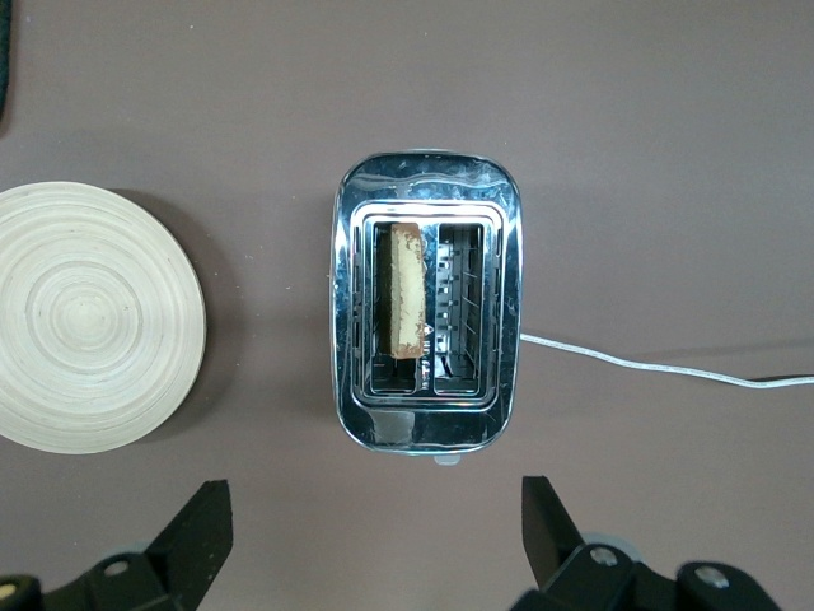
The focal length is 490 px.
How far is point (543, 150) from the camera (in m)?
0.561
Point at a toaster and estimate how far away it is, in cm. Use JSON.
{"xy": [509, 318], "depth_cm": 40.6}
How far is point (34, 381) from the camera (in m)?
0.566
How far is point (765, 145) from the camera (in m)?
0.562
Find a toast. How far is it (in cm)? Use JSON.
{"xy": [407, 289], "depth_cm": 35.9}
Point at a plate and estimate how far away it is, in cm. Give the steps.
Location: (89, 334)
Endpoints: (103, 190), (103, 451)
Apparent size = 451 - 190 = 261 px
Actual size ~ 29.4 cm
Depth = focal length * actual size / apparent size = 490 * 29.4 / 261 = 55.2 cm
